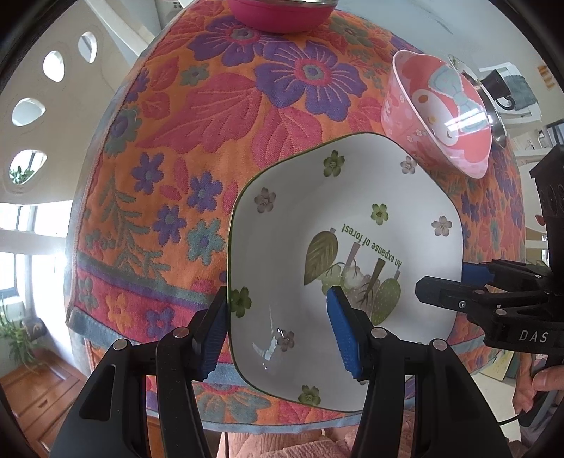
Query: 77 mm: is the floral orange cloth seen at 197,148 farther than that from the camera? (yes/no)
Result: Yes.
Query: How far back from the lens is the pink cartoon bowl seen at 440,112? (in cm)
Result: Maybe 16.5 cm.
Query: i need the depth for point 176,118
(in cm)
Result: Point 176,118 sits about 13.9 cm away.
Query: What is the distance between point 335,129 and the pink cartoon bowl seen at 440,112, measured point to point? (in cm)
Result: I get 14.4 cm.
